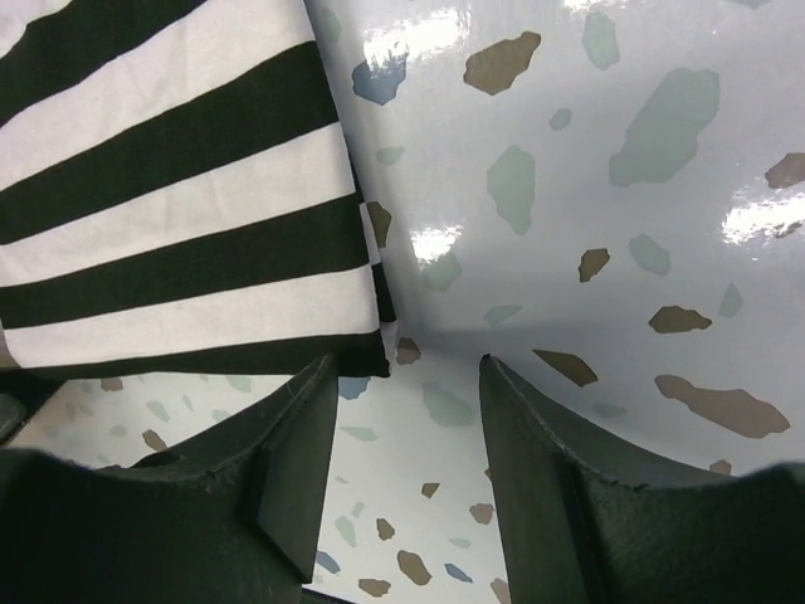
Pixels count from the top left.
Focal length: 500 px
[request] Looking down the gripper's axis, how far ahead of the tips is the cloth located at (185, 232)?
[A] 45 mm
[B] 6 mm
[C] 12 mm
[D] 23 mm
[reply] [A] 45 mm
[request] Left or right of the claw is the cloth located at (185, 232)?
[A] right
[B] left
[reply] [B] left
